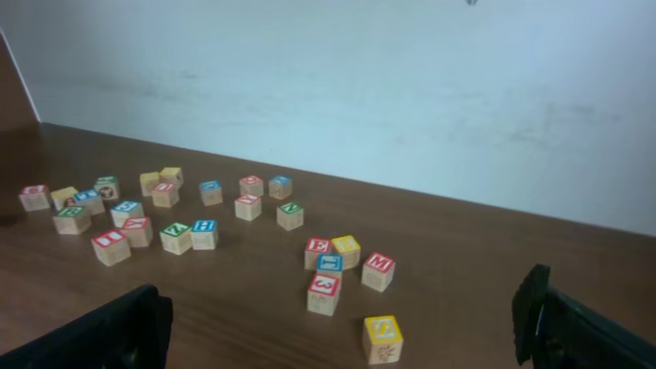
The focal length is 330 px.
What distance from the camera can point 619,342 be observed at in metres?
0.06

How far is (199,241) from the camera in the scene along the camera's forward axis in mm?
456

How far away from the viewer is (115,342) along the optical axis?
0.232 ft

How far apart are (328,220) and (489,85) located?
1.117ft

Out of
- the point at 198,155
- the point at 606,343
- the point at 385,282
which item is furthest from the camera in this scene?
the point at 198,155

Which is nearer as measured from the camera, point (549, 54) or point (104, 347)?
point (104, 347)

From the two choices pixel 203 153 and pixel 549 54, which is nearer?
pixel 549 54

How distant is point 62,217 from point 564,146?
774 millimetres

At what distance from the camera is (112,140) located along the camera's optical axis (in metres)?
0.82

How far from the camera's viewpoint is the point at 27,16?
776 millimetres

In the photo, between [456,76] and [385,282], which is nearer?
[385,282]

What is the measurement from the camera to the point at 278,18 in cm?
59.5

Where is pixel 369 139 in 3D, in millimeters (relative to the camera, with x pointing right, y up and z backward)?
(85, 84, -639)

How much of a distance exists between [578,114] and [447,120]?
0.632 feet

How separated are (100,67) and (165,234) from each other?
22.22 inches

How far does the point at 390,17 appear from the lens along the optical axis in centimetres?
53.9

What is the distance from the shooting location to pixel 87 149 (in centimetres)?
76.8

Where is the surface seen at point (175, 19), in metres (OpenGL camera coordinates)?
(-0.298, 0.327, -0.659)

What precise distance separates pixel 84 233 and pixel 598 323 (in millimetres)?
584

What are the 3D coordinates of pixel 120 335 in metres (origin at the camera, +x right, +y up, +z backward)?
(-0.045, -0.034, -0.073)

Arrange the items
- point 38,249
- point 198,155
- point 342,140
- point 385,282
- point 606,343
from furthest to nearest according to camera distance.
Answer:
1. point 198,155
2. point 342,140
3. point 38,249
4. point 385,282
5. point 606,343

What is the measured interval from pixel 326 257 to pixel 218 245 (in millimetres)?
165

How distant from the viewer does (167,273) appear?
1.379 feet
